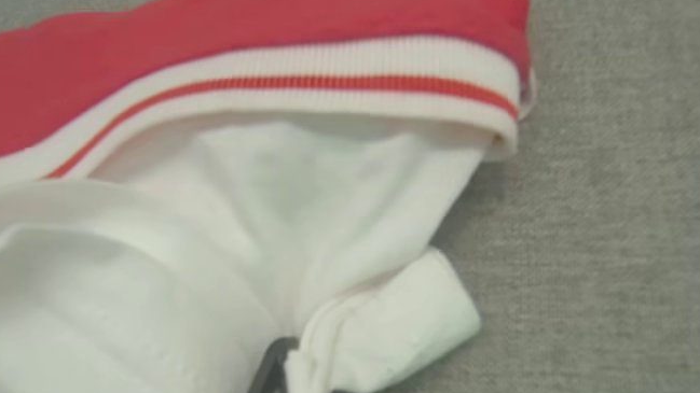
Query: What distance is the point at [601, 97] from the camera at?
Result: approximately 11.7 cm
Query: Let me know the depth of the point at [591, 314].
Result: approximately 9.0 cm
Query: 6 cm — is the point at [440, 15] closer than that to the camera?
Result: no
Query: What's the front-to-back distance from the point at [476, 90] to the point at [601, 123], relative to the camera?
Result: approximately 2.2 cm
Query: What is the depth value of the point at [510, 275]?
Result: approximately 9.7 cm
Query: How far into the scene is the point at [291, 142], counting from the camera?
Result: approximately 9.3 cm
